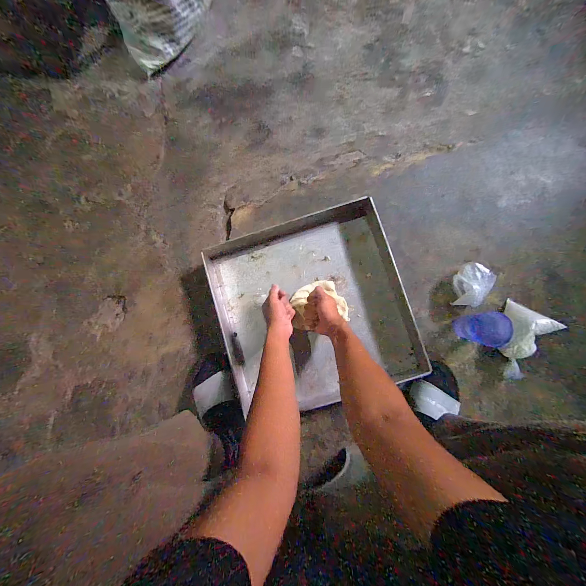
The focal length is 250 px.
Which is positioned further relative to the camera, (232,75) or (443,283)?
(232,75)

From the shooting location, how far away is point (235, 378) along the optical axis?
24.18 inches

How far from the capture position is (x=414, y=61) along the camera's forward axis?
706 mm

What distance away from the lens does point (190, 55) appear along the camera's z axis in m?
0.72

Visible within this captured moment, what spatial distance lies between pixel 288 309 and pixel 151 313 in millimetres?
408

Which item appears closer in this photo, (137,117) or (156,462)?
(156,462)

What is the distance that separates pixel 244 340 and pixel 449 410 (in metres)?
0.51

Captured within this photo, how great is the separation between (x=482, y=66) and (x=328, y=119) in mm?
436

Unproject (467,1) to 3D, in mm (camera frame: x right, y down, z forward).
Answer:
(483, -807, 690)

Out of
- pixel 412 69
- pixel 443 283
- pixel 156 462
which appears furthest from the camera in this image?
pixel 412 69

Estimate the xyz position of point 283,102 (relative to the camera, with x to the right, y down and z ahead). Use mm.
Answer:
(-28, -543, 709)

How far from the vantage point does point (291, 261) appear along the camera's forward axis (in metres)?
0.68

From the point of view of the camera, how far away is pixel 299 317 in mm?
655

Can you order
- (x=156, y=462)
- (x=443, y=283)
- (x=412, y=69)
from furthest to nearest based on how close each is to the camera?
(x=412, y=69) → (x=443, y=283) → (x=156, y=462)

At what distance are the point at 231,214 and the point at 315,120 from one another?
351 mm

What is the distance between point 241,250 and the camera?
0.69 meters

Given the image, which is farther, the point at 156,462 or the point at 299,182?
the point at 299,182

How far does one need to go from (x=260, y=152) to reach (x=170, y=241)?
0.36 meters

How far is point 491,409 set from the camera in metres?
0.60

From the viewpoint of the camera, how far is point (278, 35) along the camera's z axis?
0.72 m

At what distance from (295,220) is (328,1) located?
666mm

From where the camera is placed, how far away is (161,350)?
697mm

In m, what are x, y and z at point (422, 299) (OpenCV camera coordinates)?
(0.336, 0.018, 0.646)
